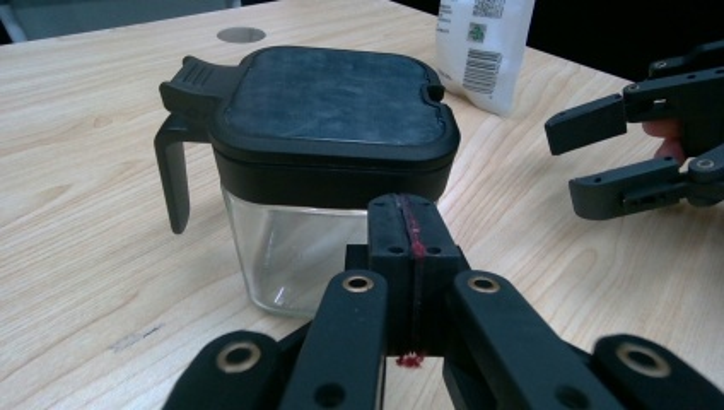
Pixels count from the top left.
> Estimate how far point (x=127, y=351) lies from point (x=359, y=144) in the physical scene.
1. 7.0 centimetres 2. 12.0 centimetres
2. 12.0 centimetres
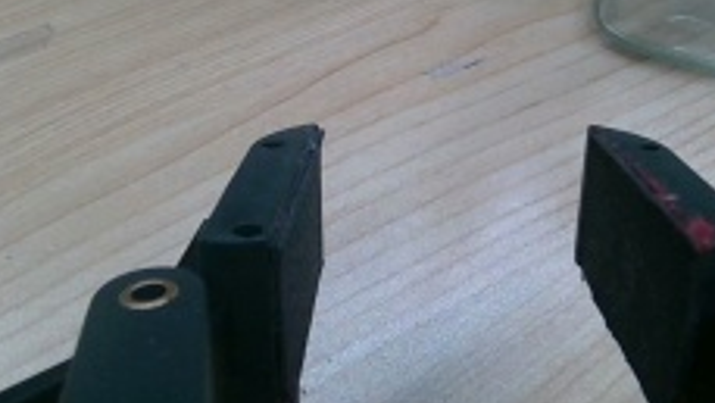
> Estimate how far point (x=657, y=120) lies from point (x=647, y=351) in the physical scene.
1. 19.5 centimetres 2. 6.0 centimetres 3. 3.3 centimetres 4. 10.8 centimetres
4. 10.8 centimetres
